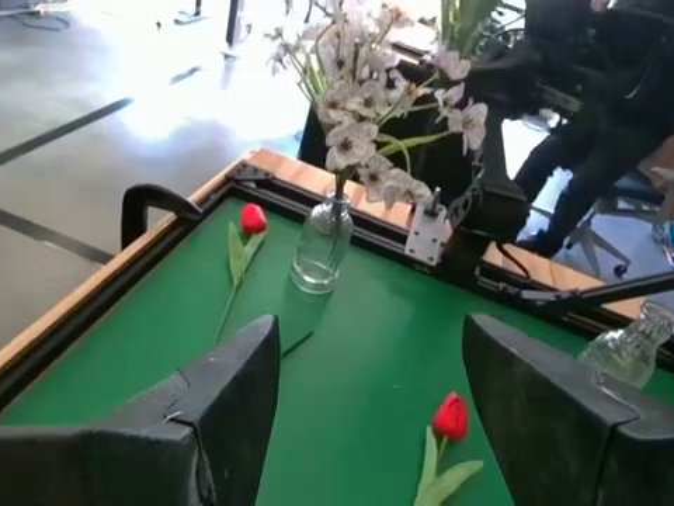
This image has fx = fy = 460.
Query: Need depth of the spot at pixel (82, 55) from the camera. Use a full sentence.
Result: Measured from the camera, the spot at pixel (82, 55) is 3.014 m away.
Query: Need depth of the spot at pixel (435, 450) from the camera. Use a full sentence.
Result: Measured from the camera, the spot at pixel (435, 450) is 0.435 m away.
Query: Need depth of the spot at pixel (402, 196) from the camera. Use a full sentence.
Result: Measured from the camera, the spot at pixel (402, 196) is 0.315 m away.
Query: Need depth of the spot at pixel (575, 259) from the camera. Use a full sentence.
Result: Measured from the camera, the spot at pixel (575, 259) is 2.603 m away.
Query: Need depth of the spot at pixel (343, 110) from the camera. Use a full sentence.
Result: Measured from the camera, the spot at pixel (343, 110) is 0.319 m away.
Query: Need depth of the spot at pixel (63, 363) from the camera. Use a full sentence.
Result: Measured from the camera, the spot at pixel (63, 363) is 0.410 m away.
